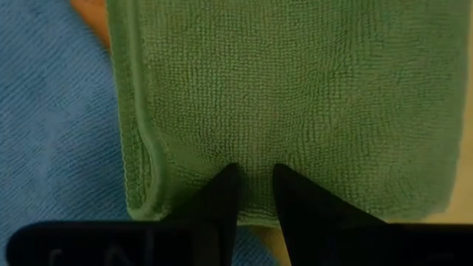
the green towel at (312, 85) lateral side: Right.
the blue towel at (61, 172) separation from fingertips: 3 inches.
